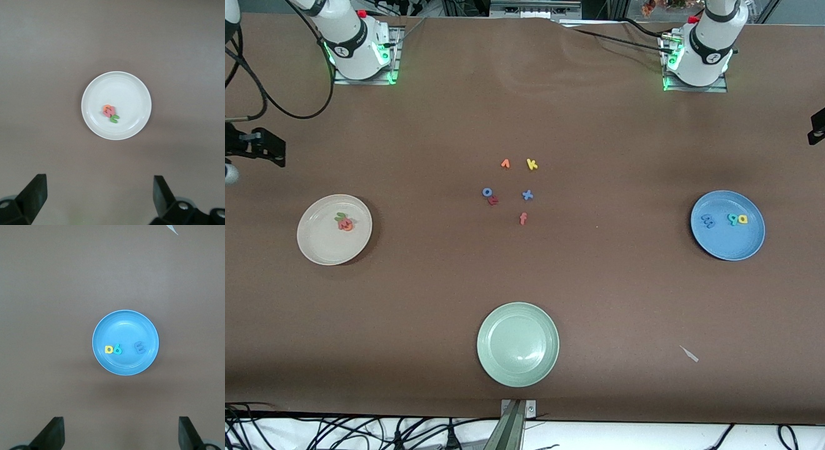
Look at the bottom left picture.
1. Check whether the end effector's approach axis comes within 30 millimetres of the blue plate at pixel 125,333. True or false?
false
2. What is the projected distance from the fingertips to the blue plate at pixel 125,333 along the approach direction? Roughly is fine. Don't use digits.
four hundred thirty-four millimetres
